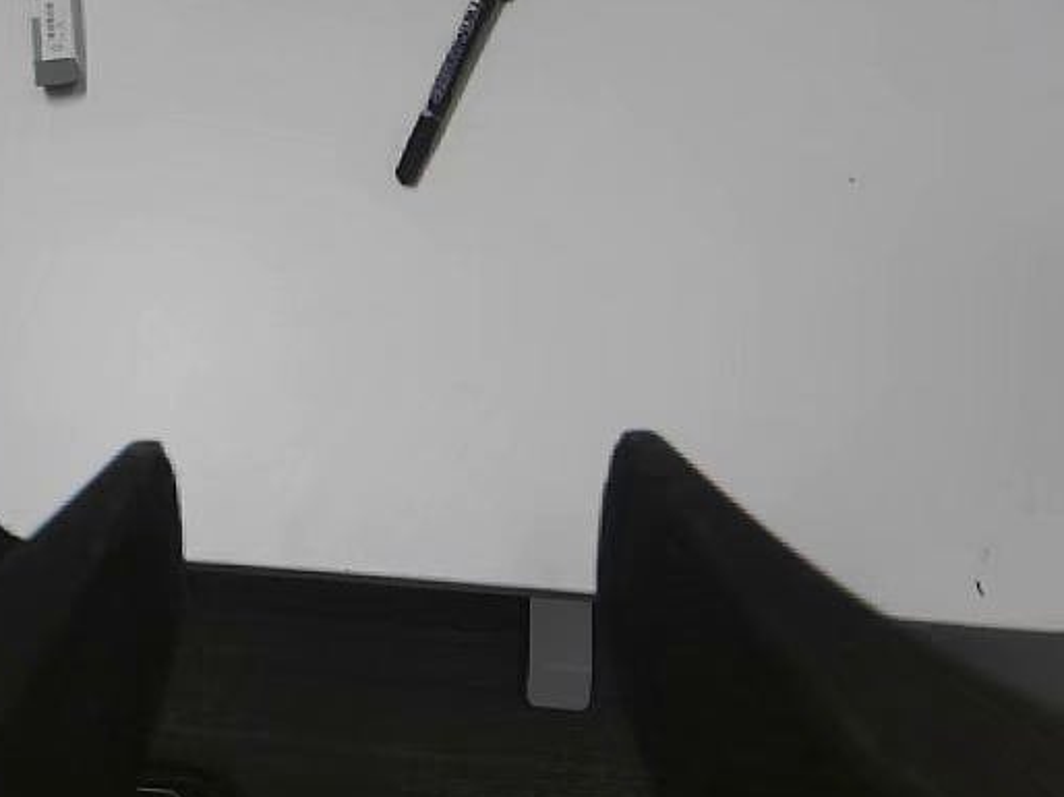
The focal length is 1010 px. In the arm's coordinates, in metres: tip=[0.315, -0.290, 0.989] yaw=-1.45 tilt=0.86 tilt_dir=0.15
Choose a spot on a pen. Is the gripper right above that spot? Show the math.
Pen: at (464, 44)
Where the gripper would land: (408, 748)
Offset right in the image: about 0.026 m
Offset up in the image: about 0.223 m
Image right, in the arm's axes = (cos(yaw), sin(yaw)) = (cos(-1.45), sin(-1.45)) = (0.121, -0.993)
Image up, in the arm's axes = (-sin(yaw), cos(yaw)) = (0.993, 0.121)
Move = offset right * image right + offset up * image up = 0.026 * (0.121, -0.993) + 0.223 * (0.993, 0.121) = (0.225, 0.001) m
Target = tip + move = (0.315, -0.290) + (0.225, 0.001) = (0.540, -0.289) m
Distance to move = sqrt(0.225^2 + 0.001^2) = 0.225 m
Lined up (within 0.02 m)? 0.225 >= 0.02, so no
